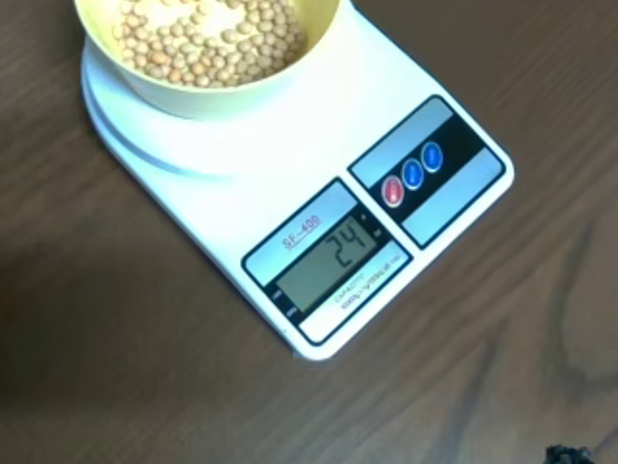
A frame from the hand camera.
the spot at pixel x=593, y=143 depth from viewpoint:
14.6 inches
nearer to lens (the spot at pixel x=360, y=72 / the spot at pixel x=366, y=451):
the spot at pixel x=366, y=451
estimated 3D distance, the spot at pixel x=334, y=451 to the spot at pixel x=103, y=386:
4.5 inches
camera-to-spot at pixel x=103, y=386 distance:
11.2 inches
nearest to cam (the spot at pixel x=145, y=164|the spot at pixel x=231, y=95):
the spot at pixel x=231, y=95
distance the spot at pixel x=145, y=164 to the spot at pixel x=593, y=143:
9.7 inches
